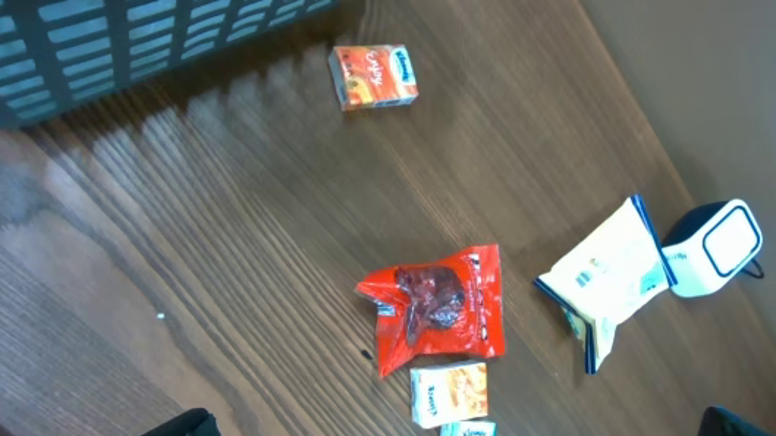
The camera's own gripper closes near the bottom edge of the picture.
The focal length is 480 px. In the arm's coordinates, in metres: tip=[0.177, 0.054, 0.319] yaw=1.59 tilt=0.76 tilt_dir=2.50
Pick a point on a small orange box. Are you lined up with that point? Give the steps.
Small orange box: at (371, 68)
Where the gripper would land if lowered vertically: (247, 346)
Error right in the image ~ 0.088 m
Error up in the image ~ 0.252 m
Image right, in the arm's axes = (cos(yaw), sin(yaw)) = (cos(1.59), sin(1.59)) = (-0.019, 1.000)
Image up, in the arm's axes = (-sin(yaw), cos(yaw)) = (-1.000, -0.019)
Move = error right * image right + error up * image up = 0.088 * (-0.019, 1.000) + 0.252 * (-1.000, -0.019) = (-0.254, 0.083) m
Goal = tip + move = (0.177, 0.054) + (-0.254, 0.083) = (-0.077, 0.137) m
Length of the move = sqrt((-0.254)**2 + 0.083**2) = 0.267 m
Lined up (within 0.02 m)? 0.267 >= 0.02, so no
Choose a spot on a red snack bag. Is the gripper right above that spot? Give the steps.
Red snack bag: at (439, 298)
Where the gripper would land if lowered vertically: (247, 346)
Error right in the image ~ 0.151 m
Error up in the image ~ 0.042 m
Image right, in the arm's axes = (cos(yaw), sin(yaw)) = (cos(1.59), sin(1.59)) = (-0.019, 1.000)
Image up, in the arm's axes = (-sin(yaw), cos(yaw)) = (-1.000, -0.019)
Move = error right * image right + error up * image up = 0.151 * (-0.019, 1.000) + 0.042 * (-1.000, -0.019) = (-0.045, 0.150) m
Goal = tip + move = (0.177, 0.054) + (-0.045, 0.150) = (0.132, 0.204) m
Length of the move = sqrt((-0.045)**2 + 0.150**2) = 0.157 m
Lined up (within 0.02 m)? 0.157 >= 0.02, so no
